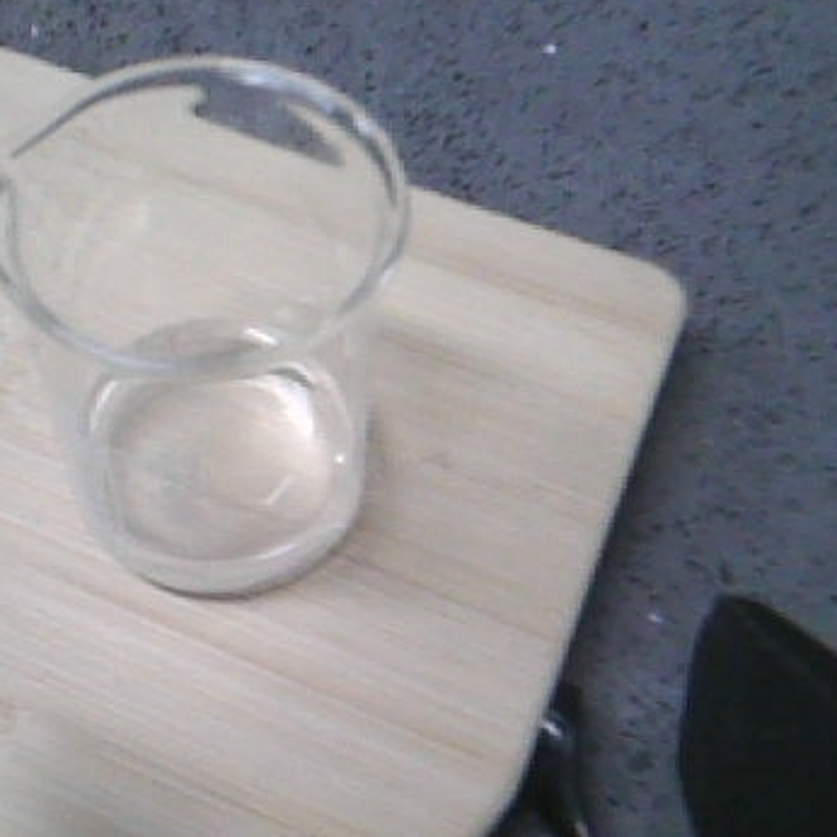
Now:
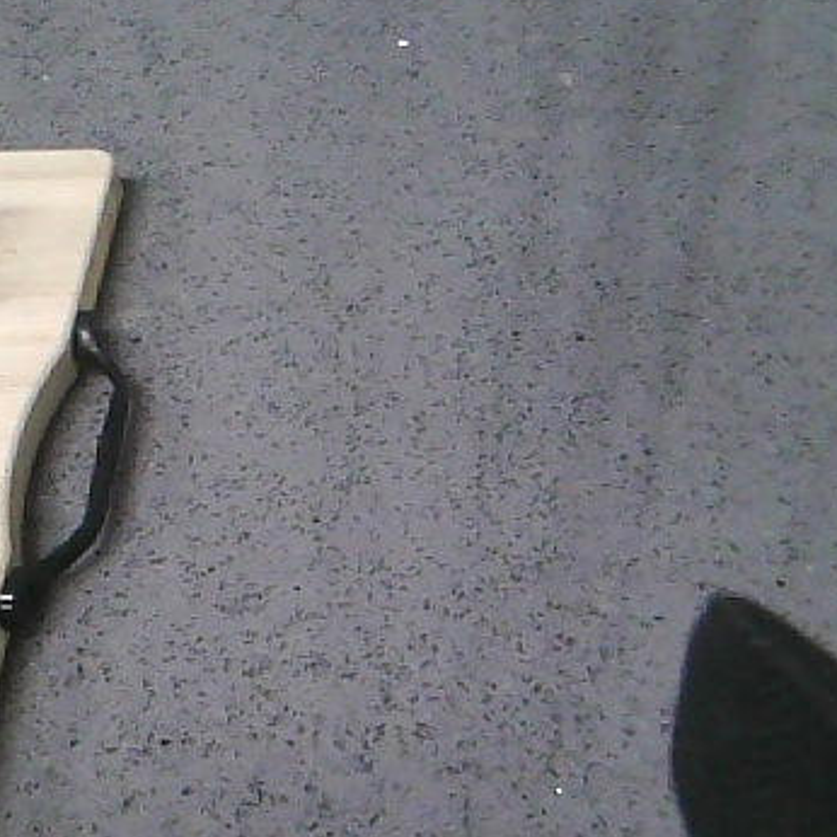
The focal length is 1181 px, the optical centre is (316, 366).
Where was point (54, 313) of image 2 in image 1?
[502, 679]
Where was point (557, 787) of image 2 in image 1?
out of view
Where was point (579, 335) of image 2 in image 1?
out of view
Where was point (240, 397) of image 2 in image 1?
out of view
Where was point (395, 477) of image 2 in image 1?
out of view
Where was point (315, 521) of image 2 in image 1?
out of view
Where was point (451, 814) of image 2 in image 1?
out of view
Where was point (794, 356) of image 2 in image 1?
out of view
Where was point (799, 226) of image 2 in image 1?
out of view
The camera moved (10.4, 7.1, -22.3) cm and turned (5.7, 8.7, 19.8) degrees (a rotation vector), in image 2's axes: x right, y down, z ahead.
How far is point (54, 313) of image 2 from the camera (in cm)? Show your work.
In image 1: (502, 679)
Lens distortion: small
Without the rotation = (502, 679) rotated by (-5.7, -8.7, -19.8) degrees = (443, 746)
Parallax in y = 746 - 313 = 433 px
Pixels from centre = 746 - 366 = 380 px
Depth = (focal length * move down - pixels from centre * move ahead) / parallax = (1181 * 7.1 - 380 * (-22.3)) / 433 = (8385.1 - (-8474)) / 433 = 16859.1 / 433 = 38.9 cm
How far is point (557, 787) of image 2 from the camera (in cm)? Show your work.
In image 1: out of view, so can't triangulate
Estimated depth ~ 29.0 cm
